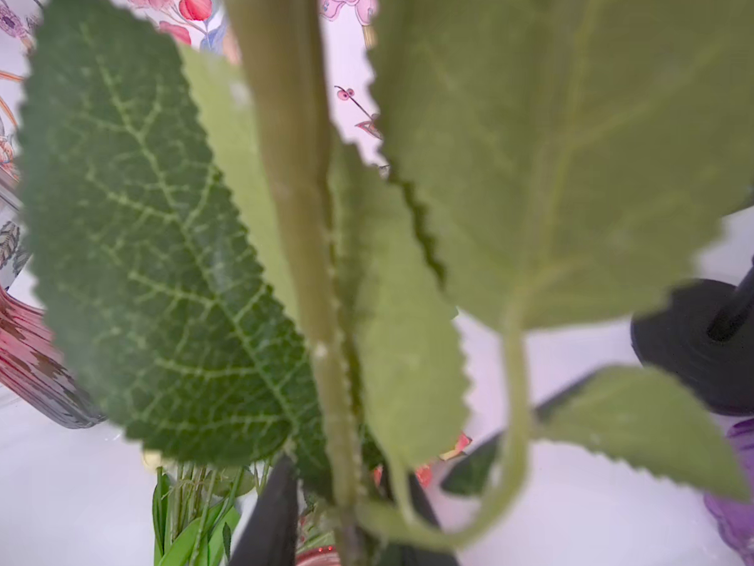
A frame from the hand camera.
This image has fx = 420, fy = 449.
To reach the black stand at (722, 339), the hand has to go right.
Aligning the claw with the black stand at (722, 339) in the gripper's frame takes 31.6 centimetres right and 13.2 centimetres down.
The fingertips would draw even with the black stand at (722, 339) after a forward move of 21.6 centimetres.
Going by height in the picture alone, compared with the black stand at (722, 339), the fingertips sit lower.
